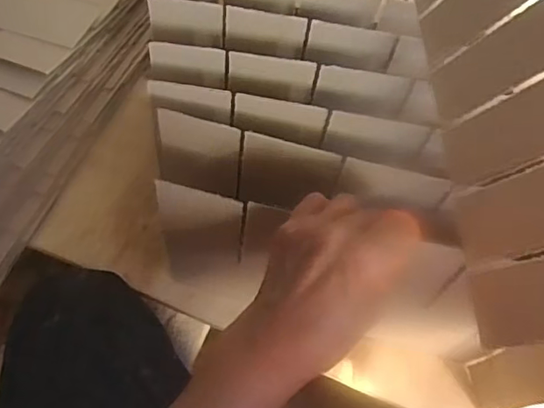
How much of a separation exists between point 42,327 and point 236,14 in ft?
1.06

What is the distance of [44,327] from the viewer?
443 mm

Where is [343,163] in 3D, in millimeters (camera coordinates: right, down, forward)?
(49, -31, 402)

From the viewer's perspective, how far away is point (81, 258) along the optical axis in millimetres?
561

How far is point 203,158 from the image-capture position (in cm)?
43.9

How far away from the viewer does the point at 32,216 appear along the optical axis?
1.811 ft

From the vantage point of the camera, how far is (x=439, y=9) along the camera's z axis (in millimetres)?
411

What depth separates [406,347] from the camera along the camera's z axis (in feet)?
1.80

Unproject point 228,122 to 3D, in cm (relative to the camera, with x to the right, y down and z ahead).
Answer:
(-3.9, -7.0, 44.3)

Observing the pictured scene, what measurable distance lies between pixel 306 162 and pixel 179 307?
0.22 meters

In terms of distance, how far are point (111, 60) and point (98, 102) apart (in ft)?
0.18

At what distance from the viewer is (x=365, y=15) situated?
0.51 meters

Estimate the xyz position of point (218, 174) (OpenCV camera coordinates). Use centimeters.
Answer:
(-4.9, -2.6, 45.6)

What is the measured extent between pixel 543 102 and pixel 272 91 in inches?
8.16

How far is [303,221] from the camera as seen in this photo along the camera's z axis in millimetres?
338

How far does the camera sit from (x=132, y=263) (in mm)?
564
